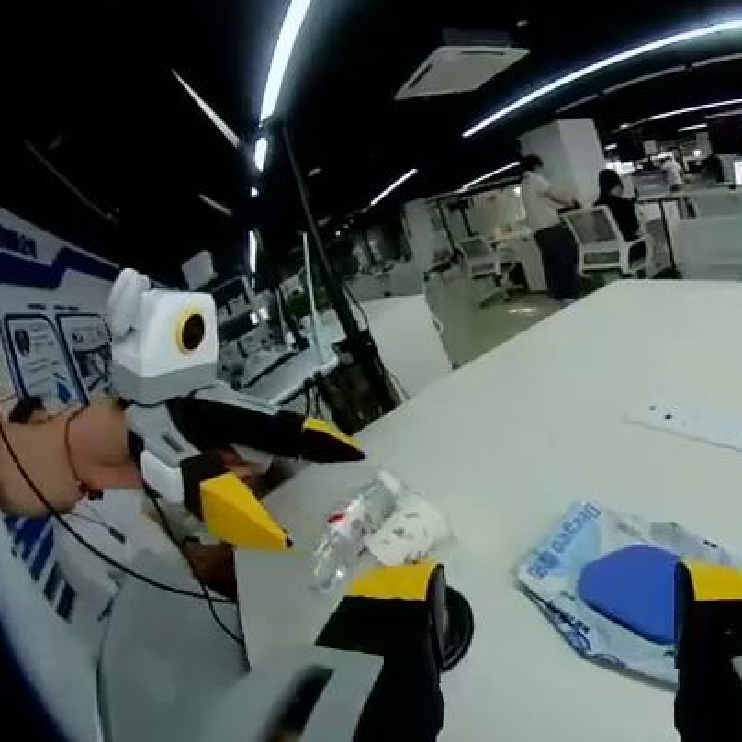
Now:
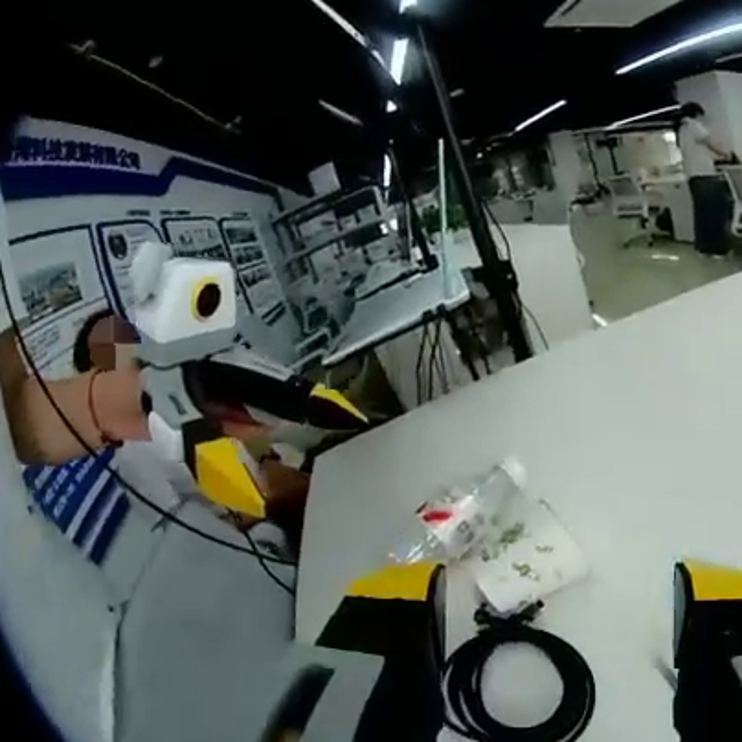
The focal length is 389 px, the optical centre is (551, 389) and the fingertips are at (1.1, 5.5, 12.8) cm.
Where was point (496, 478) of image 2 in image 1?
[377, 487]
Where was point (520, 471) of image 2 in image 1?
[395, 481]
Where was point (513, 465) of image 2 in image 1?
[388, 477]
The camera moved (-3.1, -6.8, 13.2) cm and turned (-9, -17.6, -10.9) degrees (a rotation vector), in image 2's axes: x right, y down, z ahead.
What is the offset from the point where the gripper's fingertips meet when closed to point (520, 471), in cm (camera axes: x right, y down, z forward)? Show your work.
In image 1: (395, 481)
Lens distortion: small
With the camera's turn undone = (395, 481) rotated by (9, 17.6, 10.9) degrees = (516, 397)
Disparity in y = 397 - 471 = -74 px
Pixels from centre = 397 - 389 = 8 px
Depth = (focal length × move down - pixels from centre × move ahead) / disparity = (389 × (-6.8) - 8 × 13.2) / (-74) = (-2645.2 - 105.6) / (-74) = -2750.8 / (-74) = 37.2 cm
Right of the camera = (x - centre x) × depth / focal length = (520 - 551) × 37.2 / 389 = -3.0 cm
Down from the camera = (y - centre y) × depth / focal length = (471 - 389) × 37.2 / 389 = 7.8 cm
Offset = (right, down, depth) - fingertips = (-3.0, 7.8, 37.2) - (1.1, 5.5, 12.8) = (-4.1, 2.3, 24.4) cm
Between the fingers? no
